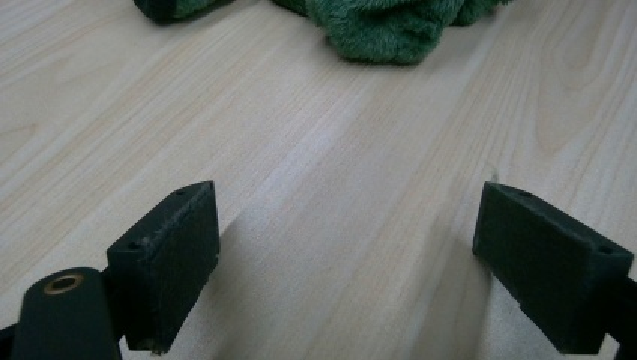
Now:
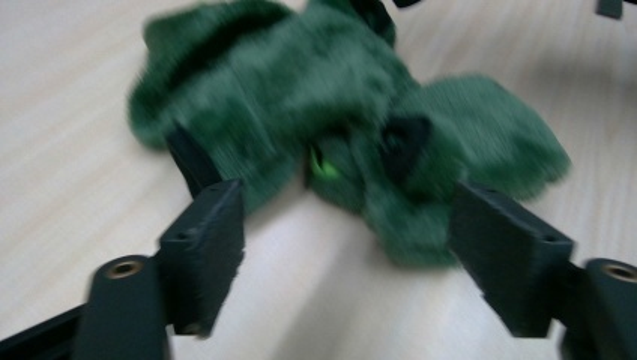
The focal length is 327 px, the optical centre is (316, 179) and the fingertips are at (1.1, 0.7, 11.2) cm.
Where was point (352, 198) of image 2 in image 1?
[298, 3]
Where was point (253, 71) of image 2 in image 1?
out of view
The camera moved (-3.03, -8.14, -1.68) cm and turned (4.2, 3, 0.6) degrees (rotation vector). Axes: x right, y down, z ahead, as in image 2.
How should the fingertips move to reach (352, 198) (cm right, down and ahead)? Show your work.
Match in image 1: (298, 3)
Lens distortion: small
Without the rotation = (298, 3) rotated by (-4.2, -3, -0.6) degrees = (280, 32)
Shift in y = 32 − 198 = -166 px
Pixels from centre = 32 − 179 = -147 px
Depth = (focal length × move down − pixels from centre × move ahead) / shift = (327 × (-8.14) − (-147) × (-1.68)) / (-166) = (-2661.78 − 246.96) / (-166) = -2908.74 / (-166) = 17.5 cm
Right of the camera = (x − centre x) × depth / focal length = (352 − 316) × 17.5 / 327 = 1.9 cm
Down from the camera = (y − centre y) × depth / focal length = (198 − 179) × 17.5 / 327 = 1.0 cm
Offset = (right, down, depth) − fingertips = (1.9, 1.0, 17.5) − (1.1, 0.7, 11.2) = (0.8, 0.3, 6.3) cm
Would the fingertips close on that exact spot? no
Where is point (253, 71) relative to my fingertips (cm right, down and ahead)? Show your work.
Match in image 1: out of view, so can't triangulate
Estimated depth ≈ 16.3 cm
Right of the camera = (x − centre x) × depth / focal length = (253 − 316) × 16.3 / 327 = -3.1 cm
Down from the camera = (y − centre y) × depth / focal length = (71 − 179) × 16.3 / 327 = -5.4 cm
Offset = (right, down, depth) − fingertips = (-3.1, -5.4, 16.3) − (1.1, 0.7, 11.2) = (-4.2, -6.1, 5.1) cm
Would the fingertips close on that exact spot? no
